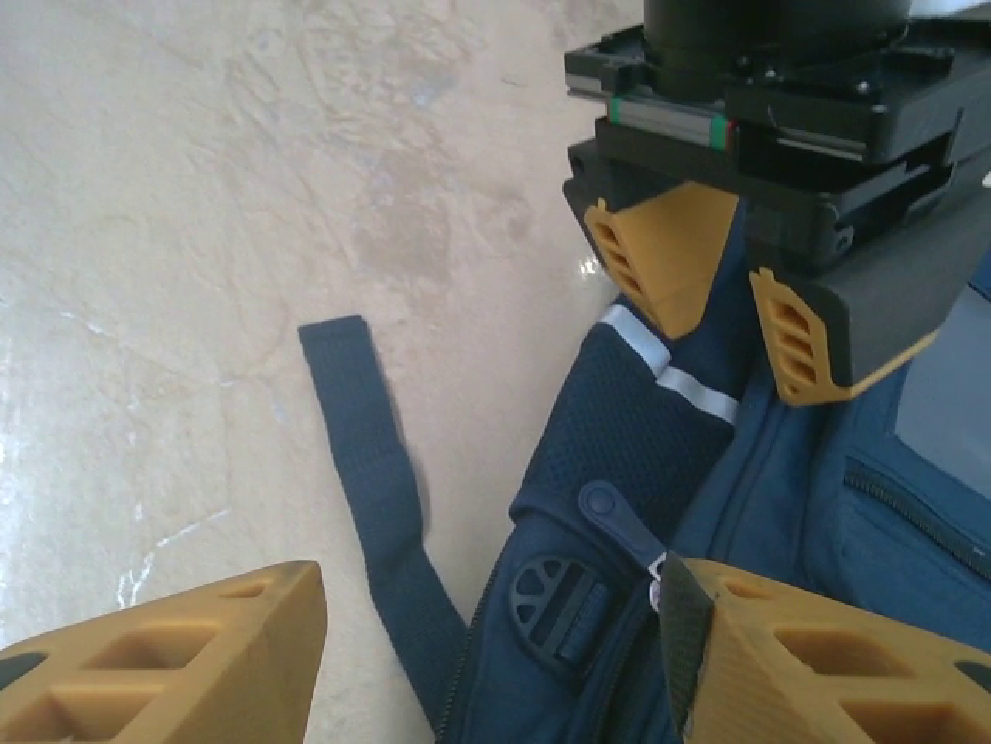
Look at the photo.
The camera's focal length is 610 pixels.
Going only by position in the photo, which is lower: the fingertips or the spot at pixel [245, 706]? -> The spot at pixel [245, 706]
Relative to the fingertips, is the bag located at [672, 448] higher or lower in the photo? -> Higher
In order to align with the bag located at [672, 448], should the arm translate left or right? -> Right
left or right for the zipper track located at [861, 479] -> Right
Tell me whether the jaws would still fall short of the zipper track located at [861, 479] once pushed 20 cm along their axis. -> No
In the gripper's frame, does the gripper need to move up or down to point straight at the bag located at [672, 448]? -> Down
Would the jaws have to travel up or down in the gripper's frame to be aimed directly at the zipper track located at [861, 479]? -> Down
